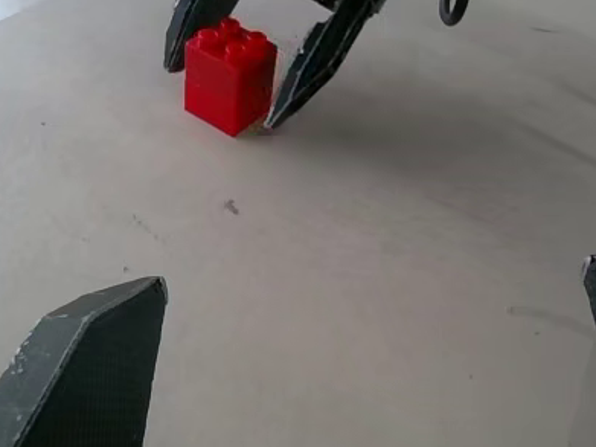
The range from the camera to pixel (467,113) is 33.5 centimeters.
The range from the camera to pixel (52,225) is 24.3 centimeters.
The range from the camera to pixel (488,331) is 23.0 centimeters.
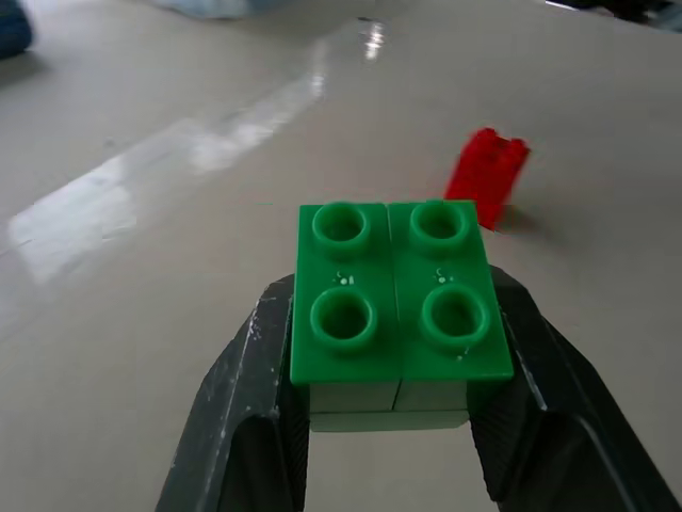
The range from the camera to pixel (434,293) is 6.7 centimeters.
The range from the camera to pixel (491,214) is 22.0 centimeters.
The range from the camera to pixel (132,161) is 26.2 centimeters.
